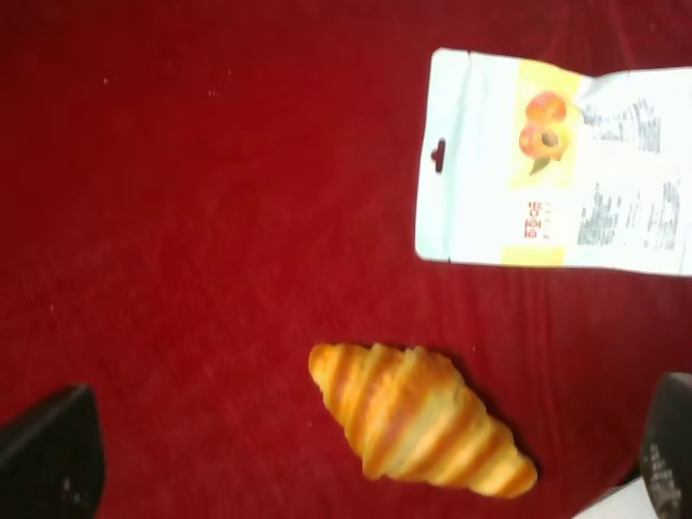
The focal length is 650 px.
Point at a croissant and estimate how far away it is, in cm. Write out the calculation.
Position in the image: (421, 415)
Edges: (413, 481), (433, 351)
Size in the image = sqrt((433 - 413)**2 + (481 - 351)**2) = 132 px
Physical size ~ 7.8 cm
Depth = focal length * physical size / size in the image = 650 * 7.8 / 132 = 38.4 cm
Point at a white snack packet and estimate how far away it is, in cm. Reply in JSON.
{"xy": [557, 162], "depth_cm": 41.6}
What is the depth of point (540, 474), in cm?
42.0
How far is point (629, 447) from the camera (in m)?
0.42
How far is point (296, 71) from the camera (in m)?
0.45
